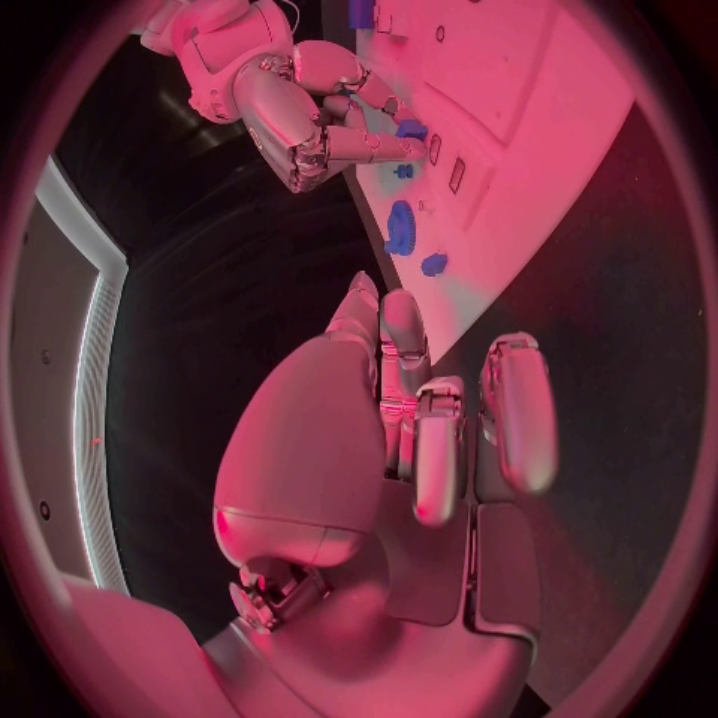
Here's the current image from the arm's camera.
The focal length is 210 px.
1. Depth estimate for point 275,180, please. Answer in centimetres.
It's roughly 86.6 centimetres from the lens.
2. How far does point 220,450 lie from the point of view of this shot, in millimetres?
607 millimetres, roughly.
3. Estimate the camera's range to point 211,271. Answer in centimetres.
The depth is 75.8 centimetres.
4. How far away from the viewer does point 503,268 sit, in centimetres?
Estimated at 12.2 centimetres.
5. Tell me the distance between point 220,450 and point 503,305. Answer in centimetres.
That's roughly 84.1 centimetres.
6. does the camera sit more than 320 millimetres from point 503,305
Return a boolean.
False
